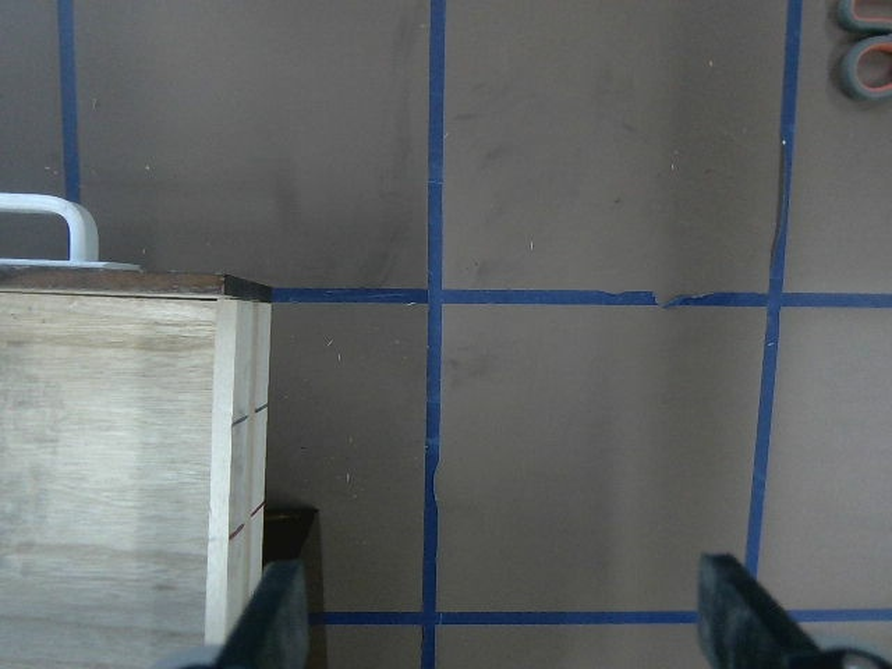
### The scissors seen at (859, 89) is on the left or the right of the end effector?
right

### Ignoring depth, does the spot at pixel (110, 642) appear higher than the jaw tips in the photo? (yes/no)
No

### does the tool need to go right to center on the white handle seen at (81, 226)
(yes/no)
No

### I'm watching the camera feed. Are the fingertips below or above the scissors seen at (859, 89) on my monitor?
Below

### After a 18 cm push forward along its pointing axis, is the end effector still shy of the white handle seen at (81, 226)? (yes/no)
No

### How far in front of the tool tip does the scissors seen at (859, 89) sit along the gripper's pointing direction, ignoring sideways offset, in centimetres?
28.7

